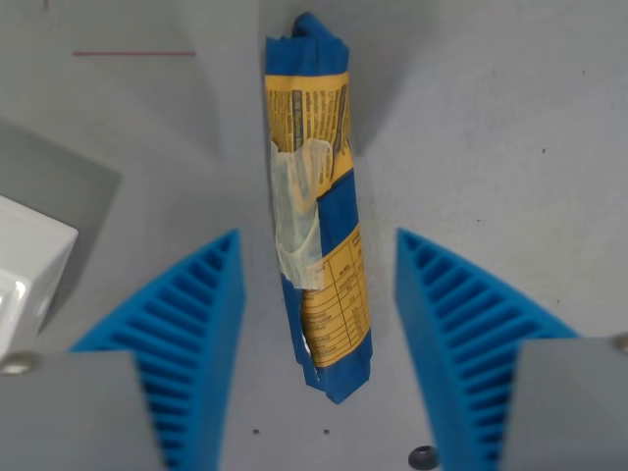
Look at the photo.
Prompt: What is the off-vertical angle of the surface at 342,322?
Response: About 49°.

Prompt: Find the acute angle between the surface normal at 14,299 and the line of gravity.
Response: About 22°.

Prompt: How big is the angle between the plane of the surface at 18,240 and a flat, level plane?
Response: About 90°.

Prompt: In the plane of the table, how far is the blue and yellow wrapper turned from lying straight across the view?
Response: About 83°.

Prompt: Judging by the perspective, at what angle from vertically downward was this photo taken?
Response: About 26°.

